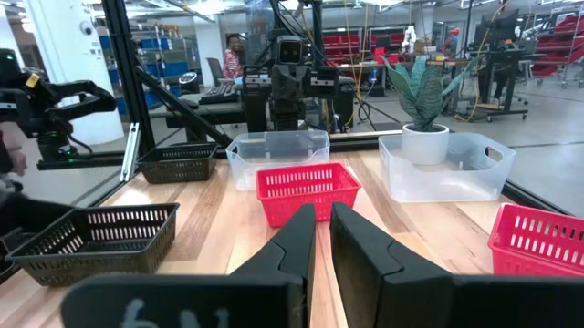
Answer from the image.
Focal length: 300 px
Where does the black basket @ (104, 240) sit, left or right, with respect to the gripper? left
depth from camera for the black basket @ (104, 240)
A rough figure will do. 0.43m
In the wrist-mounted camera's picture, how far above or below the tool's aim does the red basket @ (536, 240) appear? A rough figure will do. 0.16m down
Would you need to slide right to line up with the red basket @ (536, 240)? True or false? true
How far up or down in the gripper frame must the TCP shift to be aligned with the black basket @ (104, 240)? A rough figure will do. 0.20m down
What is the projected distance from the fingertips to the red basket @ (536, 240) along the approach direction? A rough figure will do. 0.21m
